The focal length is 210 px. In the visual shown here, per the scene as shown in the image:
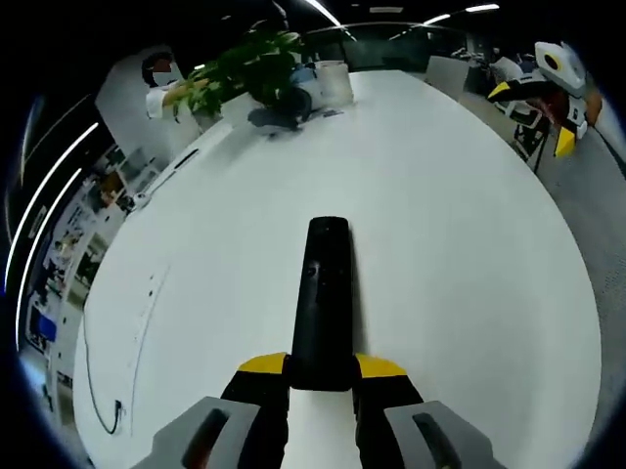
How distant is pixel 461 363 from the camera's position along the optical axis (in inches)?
4.22

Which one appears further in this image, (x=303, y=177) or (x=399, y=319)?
(x=303, y=177)

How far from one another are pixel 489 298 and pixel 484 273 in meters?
0.024

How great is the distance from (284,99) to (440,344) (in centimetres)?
56.7

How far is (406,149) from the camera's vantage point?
10.44 inches

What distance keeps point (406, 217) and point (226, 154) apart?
468 mm

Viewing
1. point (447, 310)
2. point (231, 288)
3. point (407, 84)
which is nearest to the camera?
point (447, 310)

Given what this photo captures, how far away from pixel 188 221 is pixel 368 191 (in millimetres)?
300

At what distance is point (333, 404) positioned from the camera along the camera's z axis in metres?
0.116

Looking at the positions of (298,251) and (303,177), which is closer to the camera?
(298,251)

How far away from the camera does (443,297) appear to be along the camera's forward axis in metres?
0.140

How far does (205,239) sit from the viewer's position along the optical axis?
257 millimetres

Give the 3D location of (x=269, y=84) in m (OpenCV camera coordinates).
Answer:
(-0.133, -0.407, 0.374)

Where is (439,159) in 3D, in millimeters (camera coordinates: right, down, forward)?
(163, -127, 237)

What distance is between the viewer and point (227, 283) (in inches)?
7.94

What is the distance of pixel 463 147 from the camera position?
0.246 metres

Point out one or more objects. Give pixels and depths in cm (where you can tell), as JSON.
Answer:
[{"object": "white desk", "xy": [460, 244], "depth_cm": 16.1}, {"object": "potted plant", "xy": [256, 66]}, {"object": "thin dark cable", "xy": [90, 386]}, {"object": "clear container", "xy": [332, 82]}, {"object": "black remote control", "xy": [322, 299], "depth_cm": 12.8}]

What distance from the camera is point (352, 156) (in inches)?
11.12
